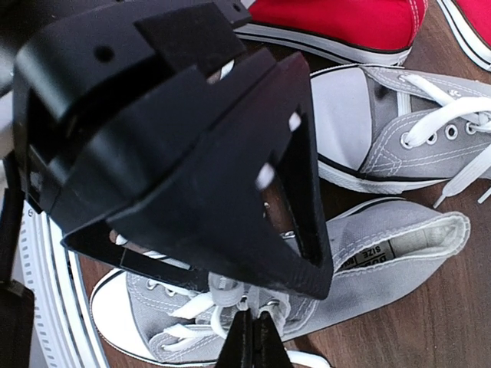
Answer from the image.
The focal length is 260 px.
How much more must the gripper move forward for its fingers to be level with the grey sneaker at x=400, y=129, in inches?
approximately 2.6in
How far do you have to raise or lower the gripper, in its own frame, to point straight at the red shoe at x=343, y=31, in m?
0.123m up
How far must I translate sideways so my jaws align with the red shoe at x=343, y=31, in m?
0.065m right
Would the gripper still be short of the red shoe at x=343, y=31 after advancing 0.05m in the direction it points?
yes
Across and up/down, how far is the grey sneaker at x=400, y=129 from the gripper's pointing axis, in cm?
8.2cm right and 6.3cm up
